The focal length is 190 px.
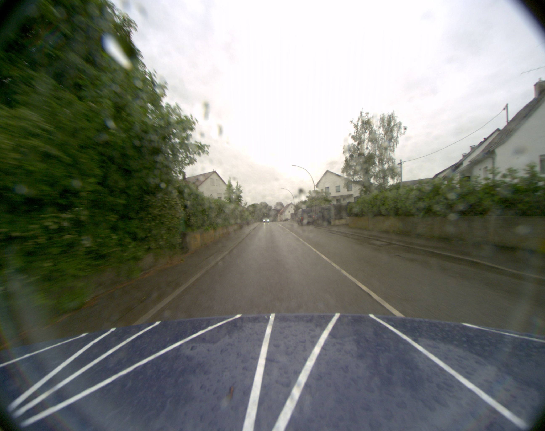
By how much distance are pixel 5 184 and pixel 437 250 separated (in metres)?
11.3

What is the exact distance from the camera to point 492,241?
6584mm

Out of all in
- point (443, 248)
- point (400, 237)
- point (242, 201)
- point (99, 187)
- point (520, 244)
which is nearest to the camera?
point (99, 187)

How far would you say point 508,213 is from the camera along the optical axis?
624 cm

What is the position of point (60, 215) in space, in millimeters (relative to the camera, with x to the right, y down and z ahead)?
(-3761, -44, 3378)

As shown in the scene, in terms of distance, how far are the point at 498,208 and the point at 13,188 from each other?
11819 millimetres

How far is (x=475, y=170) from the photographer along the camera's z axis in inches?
689

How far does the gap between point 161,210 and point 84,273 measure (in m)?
2.46

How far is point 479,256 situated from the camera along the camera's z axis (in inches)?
245

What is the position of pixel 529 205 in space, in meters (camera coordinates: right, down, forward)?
(7.55, -0.36, 5.64)

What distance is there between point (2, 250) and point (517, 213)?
1241 centimetres

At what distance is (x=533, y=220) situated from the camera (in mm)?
5648

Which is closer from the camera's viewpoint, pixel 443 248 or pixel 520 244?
pixel 520 244

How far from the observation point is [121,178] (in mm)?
4915

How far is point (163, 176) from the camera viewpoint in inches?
253

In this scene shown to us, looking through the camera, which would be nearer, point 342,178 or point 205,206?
point 205,206

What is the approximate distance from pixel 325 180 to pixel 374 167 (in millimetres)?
17973

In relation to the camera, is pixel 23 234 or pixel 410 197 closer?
pixel 23 234

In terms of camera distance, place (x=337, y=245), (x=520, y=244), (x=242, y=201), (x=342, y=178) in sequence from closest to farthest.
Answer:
(x=520, y=244)
(x=337, y=245)
(x=242, y=201)
(x=342, y=178)

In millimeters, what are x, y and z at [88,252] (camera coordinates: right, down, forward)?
(-3720, 699, 3847)

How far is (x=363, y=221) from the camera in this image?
15904mm

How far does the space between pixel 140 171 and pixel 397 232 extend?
509 inches

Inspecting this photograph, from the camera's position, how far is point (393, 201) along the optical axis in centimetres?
1198
